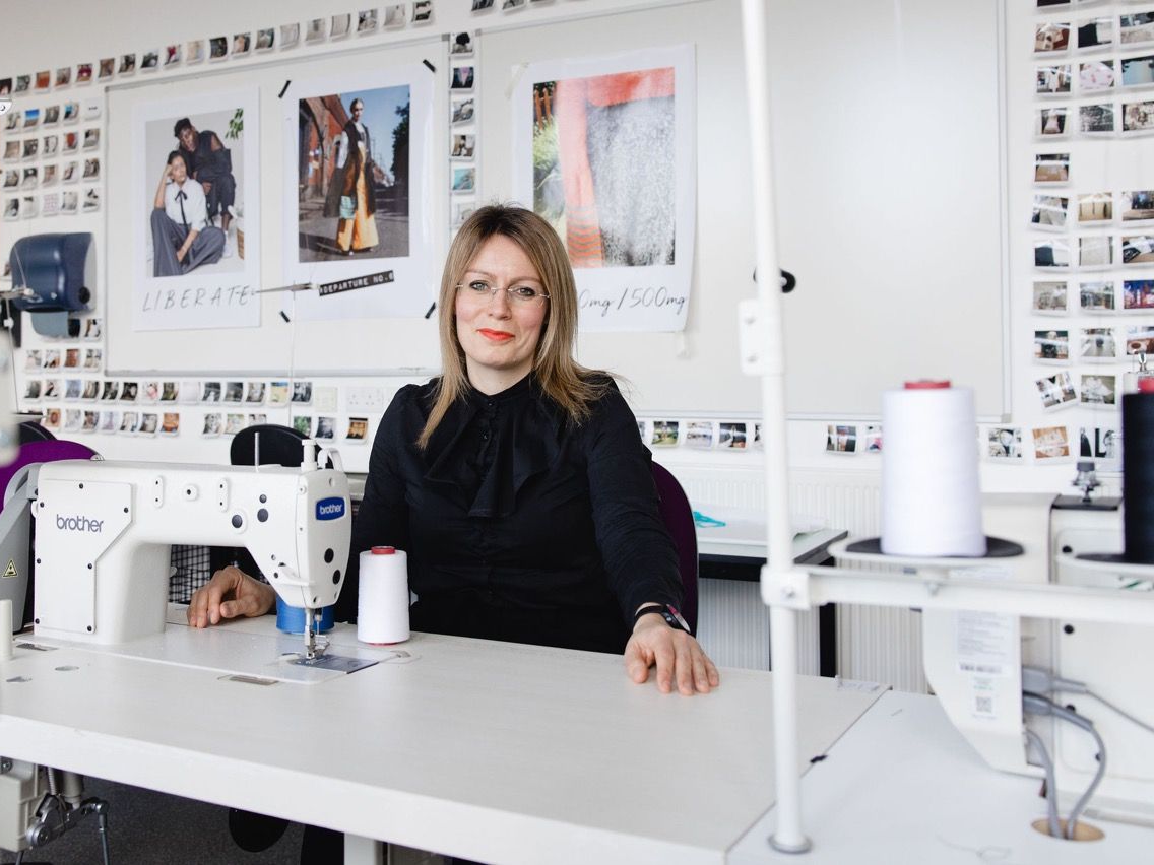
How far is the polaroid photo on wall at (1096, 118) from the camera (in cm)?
277.1
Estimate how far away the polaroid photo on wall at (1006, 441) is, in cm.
288.9
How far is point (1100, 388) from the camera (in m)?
2.789
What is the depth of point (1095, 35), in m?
2.766
